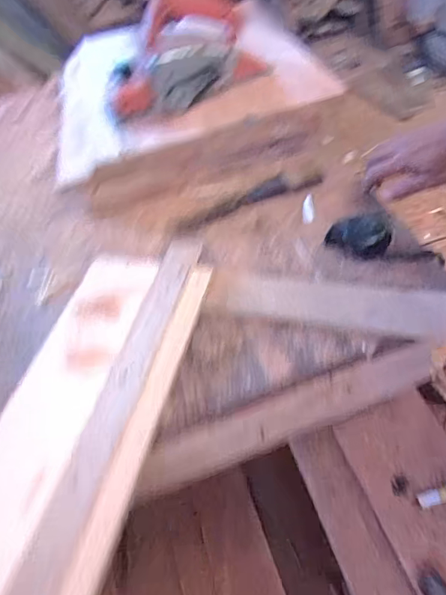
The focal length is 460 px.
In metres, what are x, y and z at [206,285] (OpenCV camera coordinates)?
(-0.018, -0.017, 0.563)

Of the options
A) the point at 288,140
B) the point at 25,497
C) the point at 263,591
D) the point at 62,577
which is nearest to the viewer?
the point at 62,577

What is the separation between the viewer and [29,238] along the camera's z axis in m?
0.72

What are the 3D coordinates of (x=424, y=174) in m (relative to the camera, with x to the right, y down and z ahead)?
(0.253, -0.154, 0.545)

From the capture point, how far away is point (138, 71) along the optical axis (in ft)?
2.23

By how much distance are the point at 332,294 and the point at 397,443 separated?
21.0 cm

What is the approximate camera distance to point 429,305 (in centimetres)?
48.5

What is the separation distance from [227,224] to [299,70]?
0.34 meters

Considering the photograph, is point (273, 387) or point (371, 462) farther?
point (371, 462)

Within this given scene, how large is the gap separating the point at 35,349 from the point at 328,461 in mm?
403

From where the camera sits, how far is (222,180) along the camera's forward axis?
0.74 m

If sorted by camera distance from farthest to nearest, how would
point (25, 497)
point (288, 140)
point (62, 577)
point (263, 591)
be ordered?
1. point (263, 591)
2. point (288, 140)
3. point (25, 497)
4. point (62, 577)

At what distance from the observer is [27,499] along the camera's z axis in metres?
0.46

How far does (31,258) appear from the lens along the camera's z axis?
0.69 meters

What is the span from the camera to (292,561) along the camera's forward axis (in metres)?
1.01

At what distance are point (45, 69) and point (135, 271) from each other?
170.5 cm

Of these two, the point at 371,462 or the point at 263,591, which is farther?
the point at 263,591

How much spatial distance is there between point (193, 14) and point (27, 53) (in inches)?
59.70

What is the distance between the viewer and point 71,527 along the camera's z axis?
0.43 m

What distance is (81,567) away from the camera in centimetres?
41.6

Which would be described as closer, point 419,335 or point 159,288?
point 419,335

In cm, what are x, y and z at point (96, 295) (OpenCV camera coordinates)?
(-15.4, -0.5, 58.4)

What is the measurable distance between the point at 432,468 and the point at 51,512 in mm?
409
